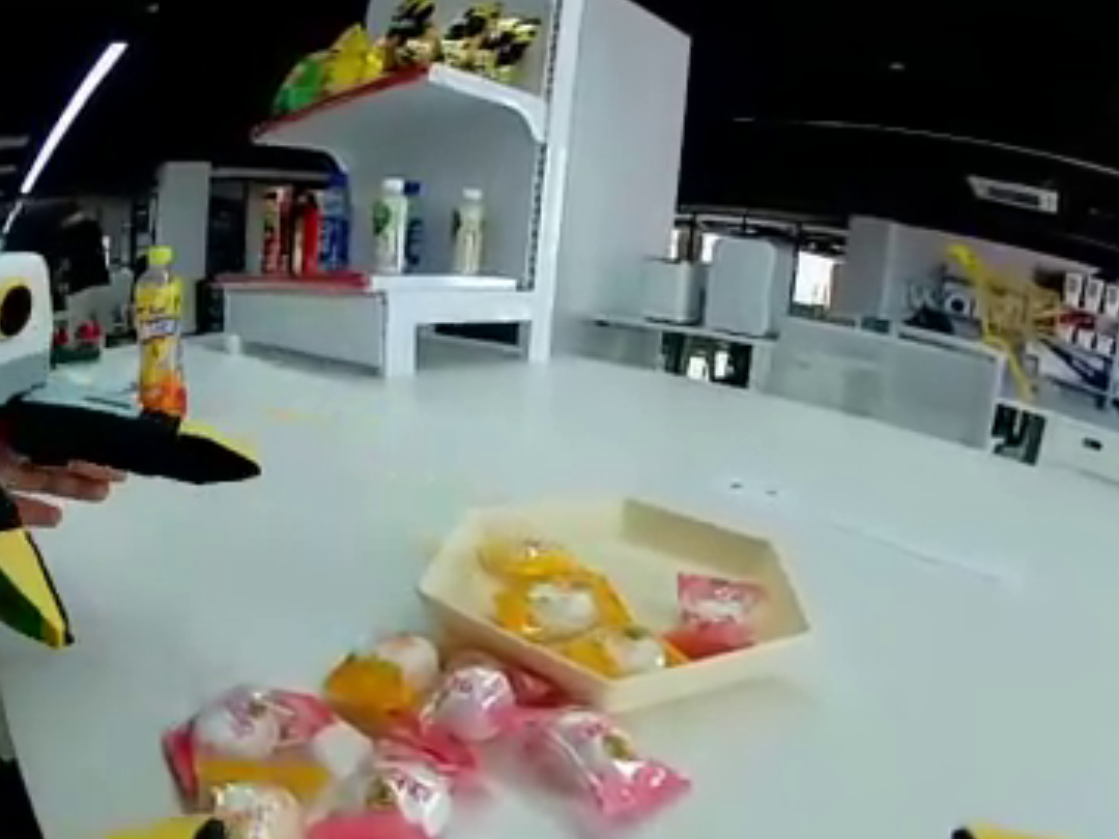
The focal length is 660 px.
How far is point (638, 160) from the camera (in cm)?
305.9
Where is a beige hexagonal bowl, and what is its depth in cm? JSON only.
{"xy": [638, 542], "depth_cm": 44.9}
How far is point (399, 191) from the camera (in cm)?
102.2
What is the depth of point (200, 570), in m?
0.38
